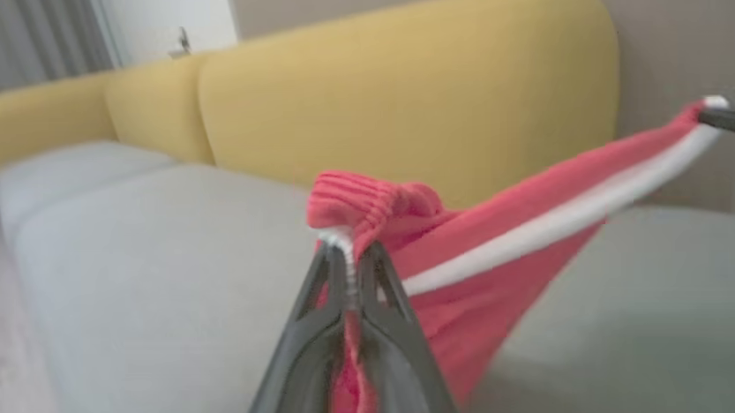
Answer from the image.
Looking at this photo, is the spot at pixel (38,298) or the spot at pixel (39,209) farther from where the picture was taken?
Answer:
spot at pixel (39,209)
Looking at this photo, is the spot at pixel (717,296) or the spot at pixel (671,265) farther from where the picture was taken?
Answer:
spot at pixel (671,265)
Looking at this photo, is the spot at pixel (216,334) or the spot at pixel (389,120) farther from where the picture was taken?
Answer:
spot at pixel (389,120)
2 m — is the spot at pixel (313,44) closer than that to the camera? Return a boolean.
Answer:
true
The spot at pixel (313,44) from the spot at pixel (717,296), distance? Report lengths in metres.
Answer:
0.80
